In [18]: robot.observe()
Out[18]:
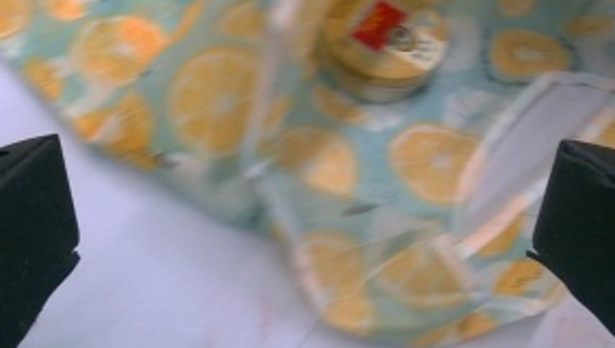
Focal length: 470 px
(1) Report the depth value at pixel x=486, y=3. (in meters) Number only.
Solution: 0.31
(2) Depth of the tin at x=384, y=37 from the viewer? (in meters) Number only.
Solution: 0.26
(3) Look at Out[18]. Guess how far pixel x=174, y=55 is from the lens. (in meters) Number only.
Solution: 0.20
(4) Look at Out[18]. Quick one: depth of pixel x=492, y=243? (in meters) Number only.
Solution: 0.23
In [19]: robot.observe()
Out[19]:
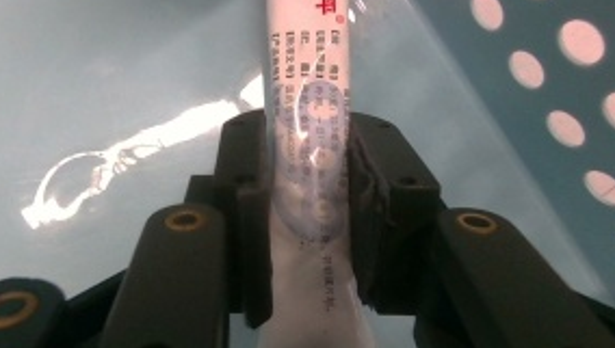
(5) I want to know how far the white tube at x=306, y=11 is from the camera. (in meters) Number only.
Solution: 0.09
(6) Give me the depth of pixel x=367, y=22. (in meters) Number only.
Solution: 0.12
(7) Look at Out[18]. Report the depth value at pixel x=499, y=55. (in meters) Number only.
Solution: 0.30
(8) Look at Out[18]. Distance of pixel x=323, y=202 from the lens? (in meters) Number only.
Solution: 0.19
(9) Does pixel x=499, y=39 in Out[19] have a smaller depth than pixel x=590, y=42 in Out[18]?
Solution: Yep
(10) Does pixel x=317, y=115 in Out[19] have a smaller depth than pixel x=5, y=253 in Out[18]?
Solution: Nope
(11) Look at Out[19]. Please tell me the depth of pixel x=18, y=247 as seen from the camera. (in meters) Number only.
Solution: 0.11
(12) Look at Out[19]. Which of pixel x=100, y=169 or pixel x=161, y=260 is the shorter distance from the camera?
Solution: pixel x=161, y=260
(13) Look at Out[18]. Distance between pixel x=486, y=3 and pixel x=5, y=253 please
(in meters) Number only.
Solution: 0.32
